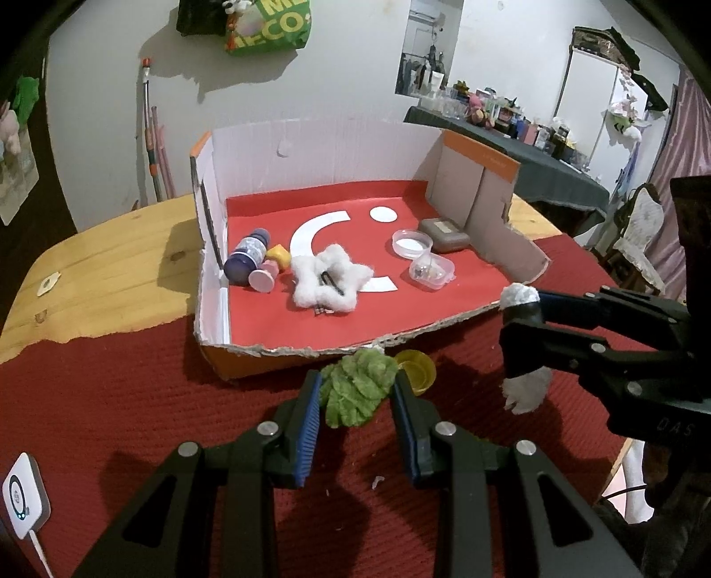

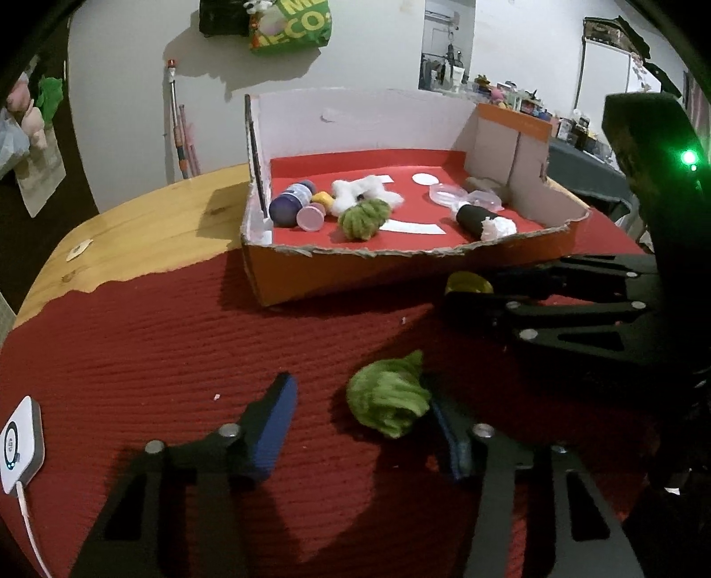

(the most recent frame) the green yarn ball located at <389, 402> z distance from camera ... 9.5 centimetres.
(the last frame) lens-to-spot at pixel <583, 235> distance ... 24.9 centimetres.
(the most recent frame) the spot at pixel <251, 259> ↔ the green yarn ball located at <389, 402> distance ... 9.3 centimetres.
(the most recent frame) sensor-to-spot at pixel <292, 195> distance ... 19.8 centimetres.
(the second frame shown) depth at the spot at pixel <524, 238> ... 14.0 centimetres.
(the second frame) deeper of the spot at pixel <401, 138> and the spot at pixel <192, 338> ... The spot at pixel <401, 138>.
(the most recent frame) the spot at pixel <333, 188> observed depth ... 22.6 centimetres.
